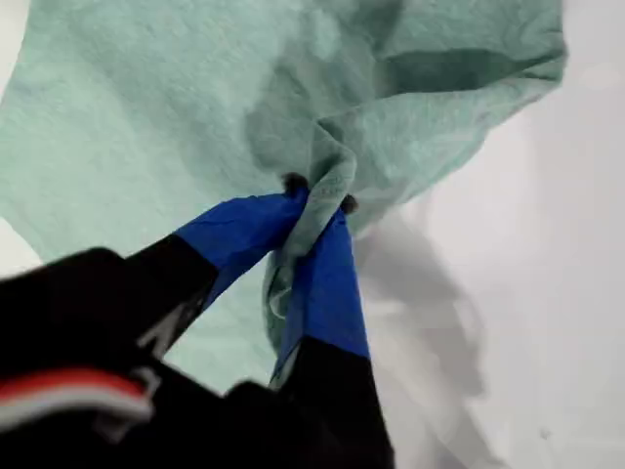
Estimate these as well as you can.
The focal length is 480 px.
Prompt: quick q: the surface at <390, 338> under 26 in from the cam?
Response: yes

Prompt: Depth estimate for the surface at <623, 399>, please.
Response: 9.7 in

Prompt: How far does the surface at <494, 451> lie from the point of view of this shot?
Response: 11.2 in

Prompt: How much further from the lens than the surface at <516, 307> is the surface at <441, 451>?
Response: 2.1 in

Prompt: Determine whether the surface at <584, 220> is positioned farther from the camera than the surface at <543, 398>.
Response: no

